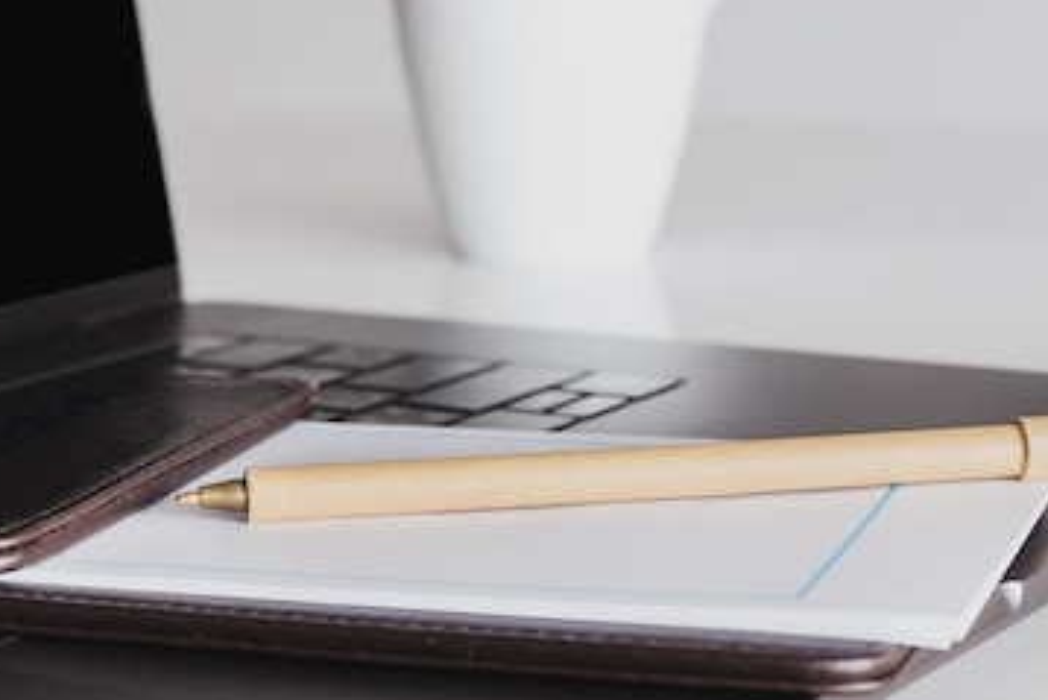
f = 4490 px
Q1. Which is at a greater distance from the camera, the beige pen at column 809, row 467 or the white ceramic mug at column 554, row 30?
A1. white ceramic mug

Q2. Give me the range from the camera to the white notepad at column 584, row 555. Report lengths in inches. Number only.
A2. 22.2

